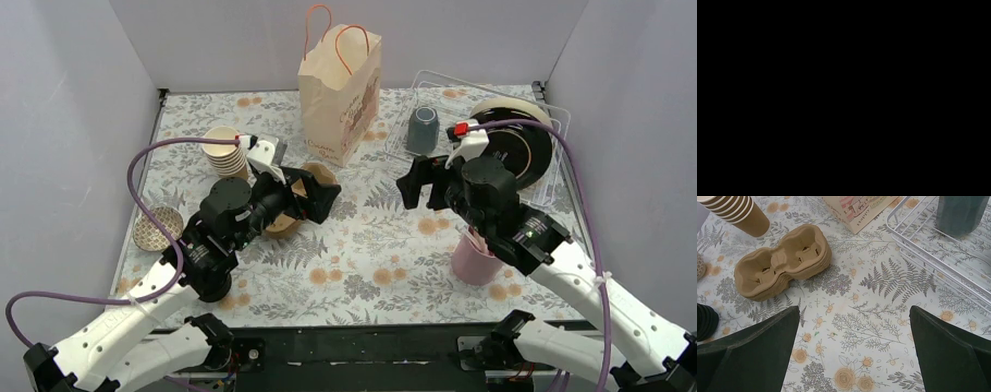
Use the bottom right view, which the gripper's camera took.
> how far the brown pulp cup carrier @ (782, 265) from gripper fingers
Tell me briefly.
Distance is 12.3 inches.
